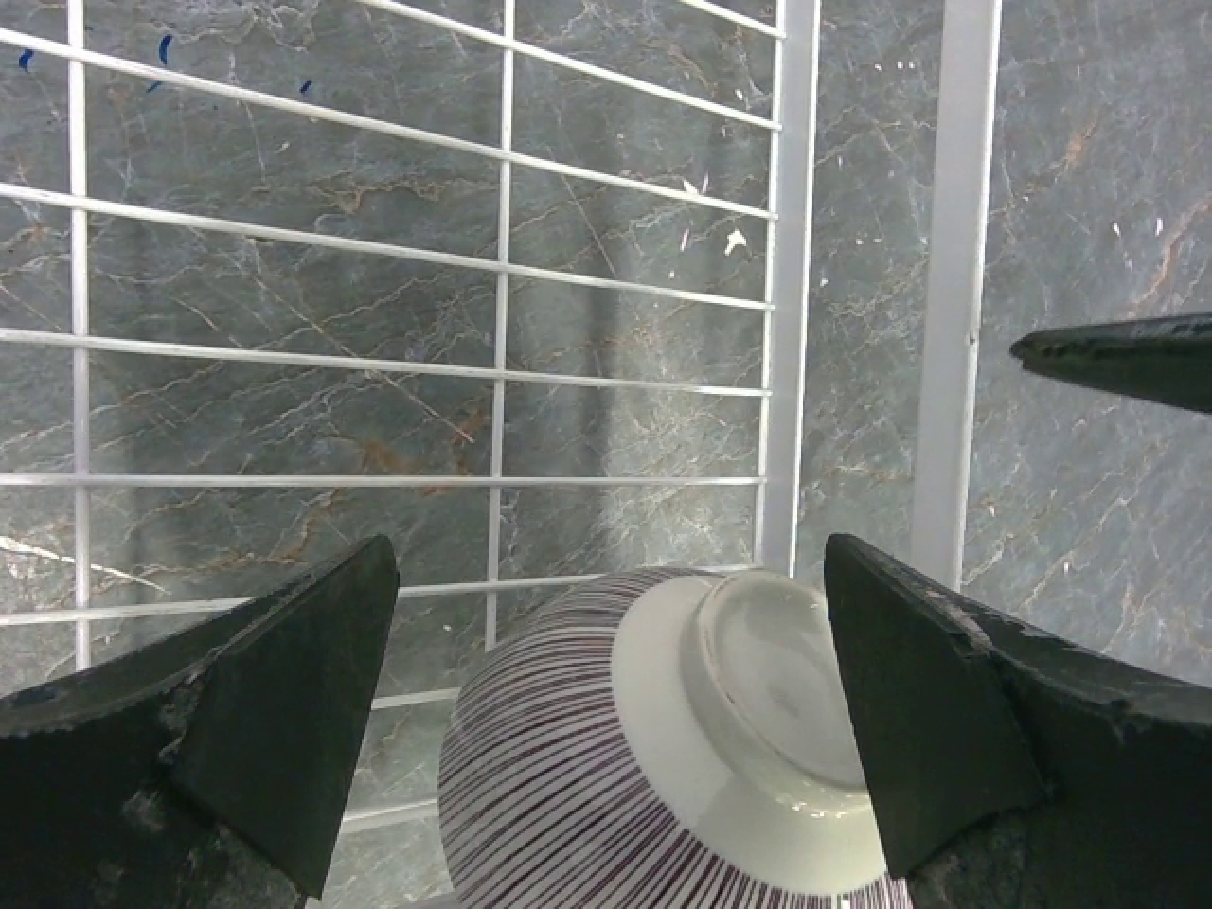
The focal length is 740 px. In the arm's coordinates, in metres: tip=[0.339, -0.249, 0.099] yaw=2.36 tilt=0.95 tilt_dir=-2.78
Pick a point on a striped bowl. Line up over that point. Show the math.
Striped bowl: at (650, 752)
Going straight down, the gripper lands at: (465, 507)
Error right in the picture ≈ -0.010 m, ignoring height (the point only appears right of the landing spot because of the viewpoint)
Error up in the picture ≈ -0.027 m
Picture right, in the arm's axes = (cos(yaw), sin(yaw)) = (cos(2.36), sin(2.36)) = (-0.710, 0.704)
Picture up, in the arm's axes = (-sin(yaw), cos(yaw)) = (-0.704, -0.710)
Move = error right * picture right + error up * picture up = -0.010 * (-0.710, 0.704) + (-0.027) * (-0.704, -0.710) = (0.026, 0.012) m
New position = tip + move = (0.339, -0.249) + (0.026, 0.012) = (0.365, -0.237) m
Length of the move = sqrt(0.026^2 + 0.012^2) = 0.029 m
Lined up to begin with (within 0.02 m)? 0.029 >= 0.02, so no
